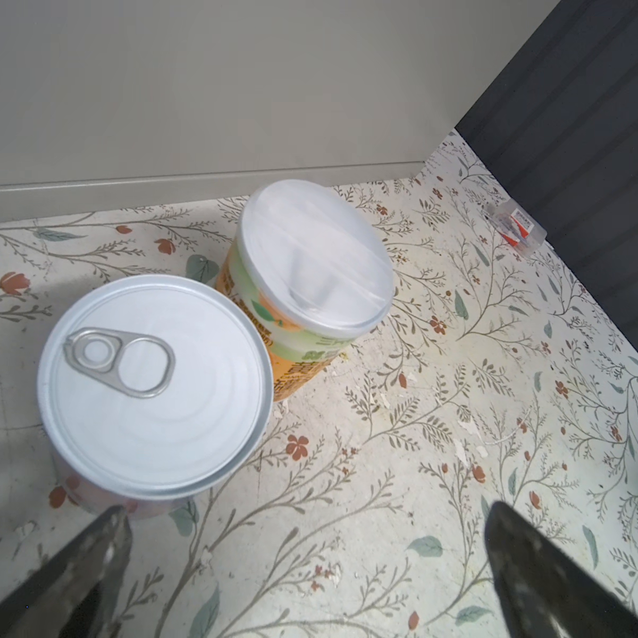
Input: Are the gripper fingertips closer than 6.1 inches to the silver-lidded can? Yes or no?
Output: yes
